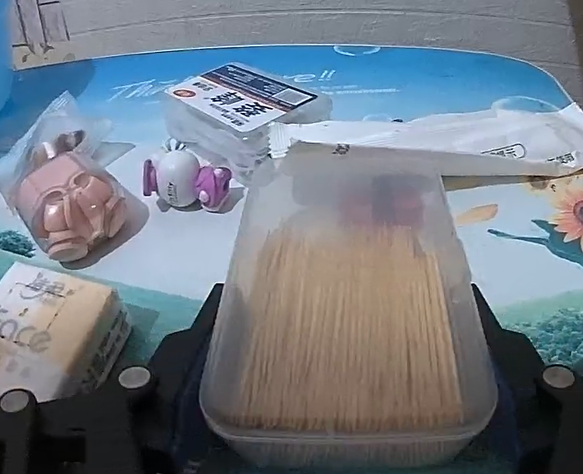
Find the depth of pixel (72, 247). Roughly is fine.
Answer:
approximately 15 centimeters
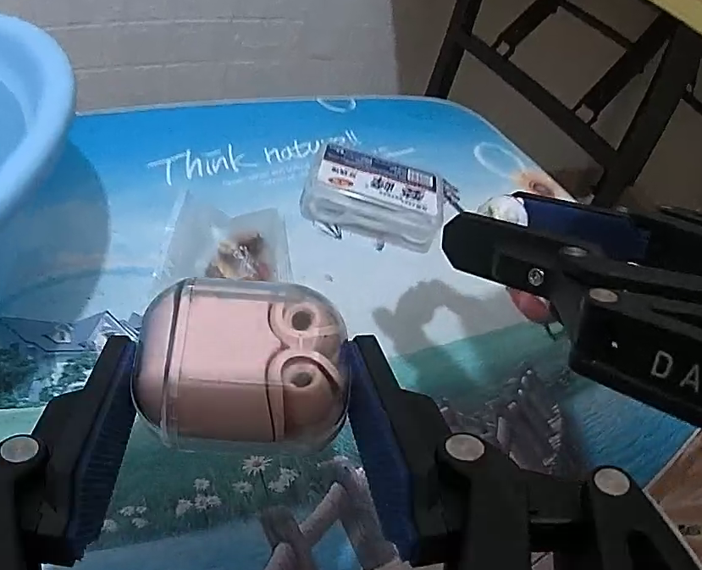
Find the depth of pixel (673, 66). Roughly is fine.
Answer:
approximately 49 centimeters
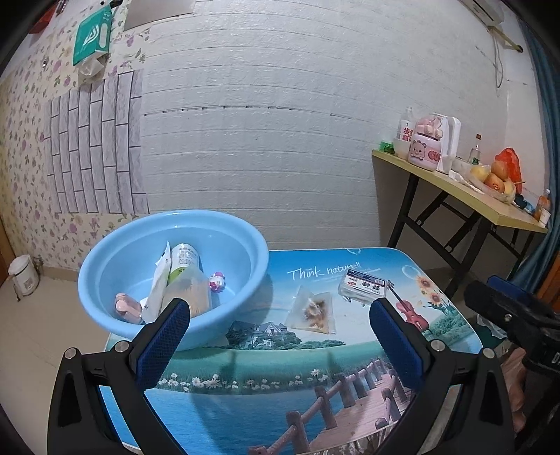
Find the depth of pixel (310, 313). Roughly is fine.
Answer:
approximately 28 centimeters
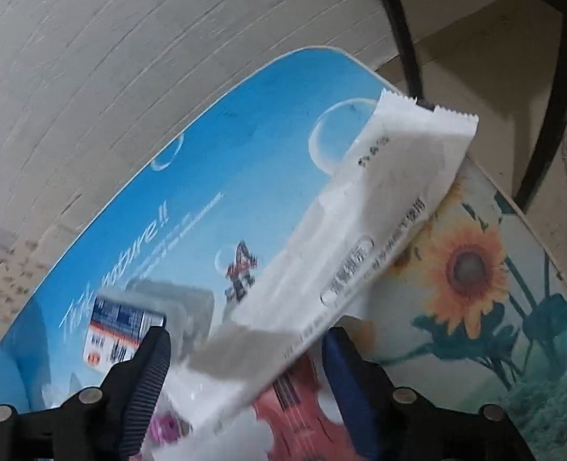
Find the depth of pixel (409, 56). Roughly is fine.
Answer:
approximately 63 centimeters
